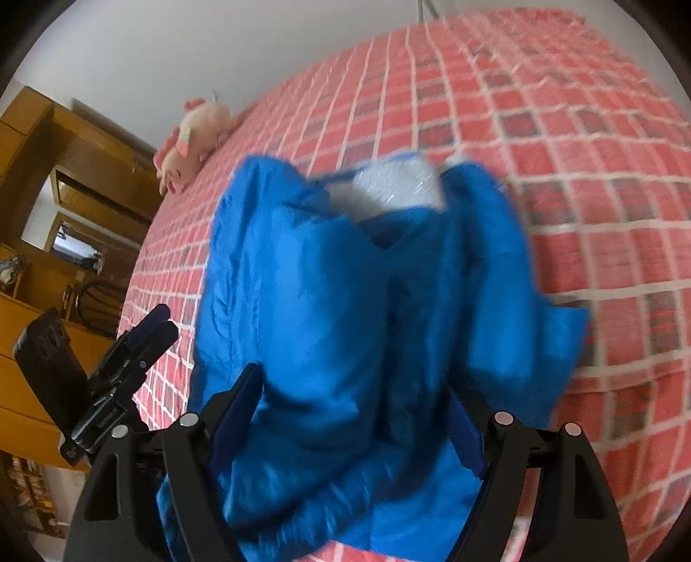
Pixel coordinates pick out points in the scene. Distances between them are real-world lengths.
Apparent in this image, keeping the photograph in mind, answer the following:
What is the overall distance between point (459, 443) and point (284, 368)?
0.234 ft

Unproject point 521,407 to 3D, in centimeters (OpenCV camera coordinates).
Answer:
(8.3, 5.4, 9.5)

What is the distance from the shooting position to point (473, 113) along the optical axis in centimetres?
21.1

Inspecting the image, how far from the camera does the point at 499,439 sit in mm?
62

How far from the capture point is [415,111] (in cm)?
25.6

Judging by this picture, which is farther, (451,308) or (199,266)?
(199,266)

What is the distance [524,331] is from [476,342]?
0.078ft

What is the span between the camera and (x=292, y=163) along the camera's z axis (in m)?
0.35

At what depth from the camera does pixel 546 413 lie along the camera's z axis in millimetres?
99

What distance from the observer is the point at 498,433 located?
0.06m

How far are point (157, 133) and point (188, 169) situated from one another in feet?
4.11

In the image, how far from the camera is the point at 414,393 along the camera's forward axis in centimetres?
9.8

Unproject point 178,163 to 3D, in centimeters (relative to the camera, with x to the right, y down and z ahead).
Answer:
(-47.8, -37.1, 58.0)

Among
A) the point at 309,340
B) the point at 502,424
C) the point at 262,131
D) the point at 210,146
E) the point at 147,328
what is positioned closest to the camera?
the point at 502,424

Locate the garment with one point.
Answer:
[346, 311]

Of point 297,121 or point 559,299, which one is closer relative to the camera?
point 559,299

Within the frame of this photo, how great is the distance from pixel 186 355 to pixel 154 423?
198mm

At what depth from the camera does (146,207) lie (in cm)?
182.0
